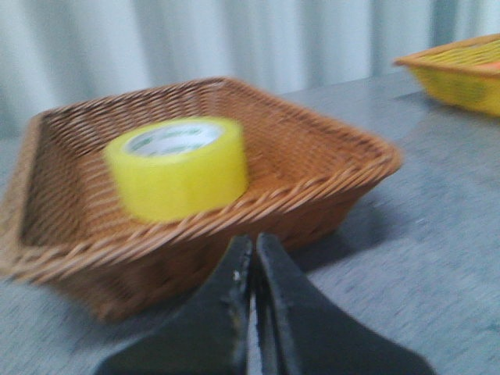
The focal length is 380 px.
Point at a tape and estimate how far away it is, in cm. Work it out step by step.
Location: (180, 168)
Edge pixels: (116, 184), (243, 152)
Span in pixels = √((243 - 116)² + (184 - 152)²) = 131 px
True span ≈ 10.1 cm
Depth = focal length · true span / span in pixels = 380 · 10.1 / 131 = 29.3 cm
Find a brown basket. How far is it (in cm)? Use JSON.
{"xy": [65, 228], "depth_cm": 26.7}
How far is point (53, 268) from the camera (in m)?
0.167
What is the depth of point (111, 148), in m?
0.304
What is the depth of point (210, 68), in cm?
65.6
